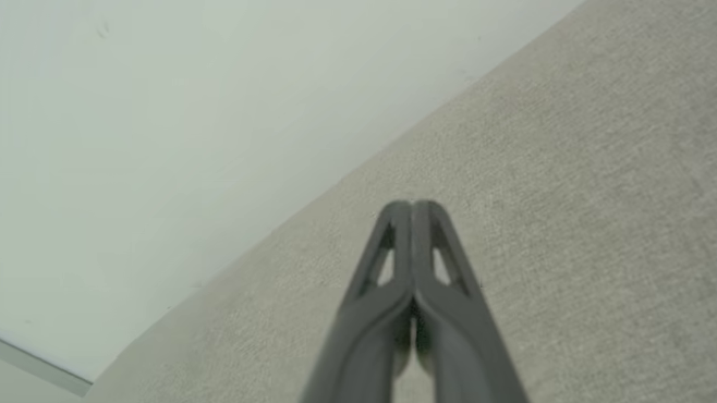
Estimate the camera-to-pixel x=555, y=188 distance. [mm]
260
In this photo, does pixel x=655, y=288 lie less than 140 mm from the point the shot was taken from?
no
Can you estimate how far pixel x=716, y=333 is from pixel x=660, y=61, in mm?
159
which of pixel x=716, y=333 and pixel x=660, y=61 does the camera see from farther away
pixel x=660, y=61
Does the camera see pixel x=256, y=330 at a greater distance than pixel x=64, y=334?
no
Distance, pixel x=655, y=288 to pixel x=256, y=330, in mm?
297
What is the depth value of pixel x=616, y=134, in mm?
252
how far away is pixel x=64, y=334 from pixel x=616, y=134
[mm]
1053
